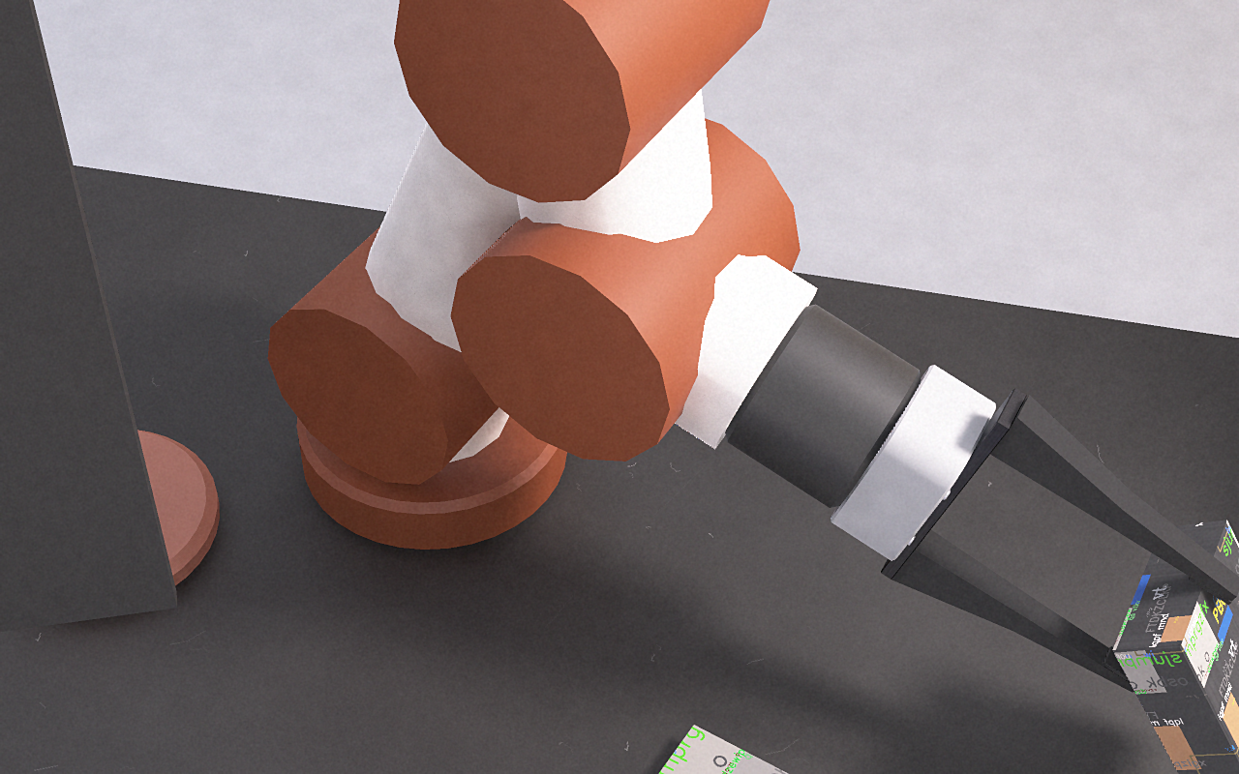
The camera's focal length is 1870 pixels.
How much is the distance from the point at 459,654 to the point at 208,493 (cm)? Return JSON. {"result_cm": 15.9}
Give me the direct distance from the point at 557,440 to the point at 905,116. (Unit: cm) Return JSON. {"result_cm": 154.7}
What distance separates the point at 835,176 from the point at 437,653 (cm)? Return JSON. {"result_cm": 137.6}
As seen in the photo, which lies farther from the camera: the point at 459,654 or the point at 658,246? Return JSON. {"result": "point at 459,654"}
